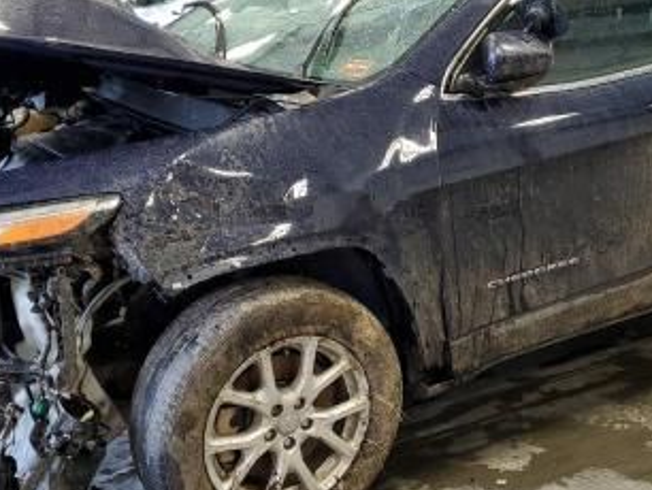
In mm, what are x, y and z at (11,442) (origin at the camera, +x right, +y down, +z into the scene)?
(-766, 481, 2692)

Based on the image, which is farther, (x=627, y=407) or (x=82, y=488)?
(x=627, y=407)

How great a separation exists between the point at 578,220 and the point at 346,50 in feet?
2.77

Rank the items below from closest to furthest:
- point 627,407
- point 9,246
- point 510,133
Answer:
point 9,246
point 510,133
point 627,407

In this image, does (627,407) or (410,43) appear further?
(627,407)

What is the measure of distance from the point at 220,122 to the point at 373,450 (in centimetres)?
96

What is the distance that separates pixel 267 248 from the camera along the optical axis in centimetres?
264

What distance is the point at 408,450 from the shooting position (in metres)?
3.34

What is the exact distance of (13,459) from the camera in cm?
269

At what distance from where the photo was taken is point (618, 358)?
3935mm

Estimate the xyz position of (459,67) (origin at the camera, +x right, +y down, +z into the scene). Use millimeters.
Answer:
(364, -485, 2927)

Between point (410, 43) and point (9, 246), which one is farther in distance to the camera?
point (410, 43)

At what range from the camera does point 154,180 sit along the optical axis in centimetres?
256

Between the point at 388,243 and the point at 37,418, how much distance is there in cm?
97

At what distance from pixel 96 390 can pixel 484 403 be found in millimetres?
1469

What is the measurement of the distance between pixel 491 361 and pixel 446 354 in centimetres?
18

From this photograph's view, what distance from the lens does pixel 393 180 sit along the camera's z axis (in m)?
2.78

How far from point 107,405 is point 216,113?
0.79 meters

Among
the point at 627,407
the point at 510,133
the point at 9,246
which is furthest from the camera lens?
the point at 627,407

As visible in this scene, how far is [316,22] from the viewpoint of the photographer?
338cm

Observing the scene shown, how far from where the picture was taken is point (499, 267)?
3015mm

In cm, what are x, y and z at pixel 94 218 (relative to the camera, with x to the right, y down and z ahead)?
(-52, -6, 249)

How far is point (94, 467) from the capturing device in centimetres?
266
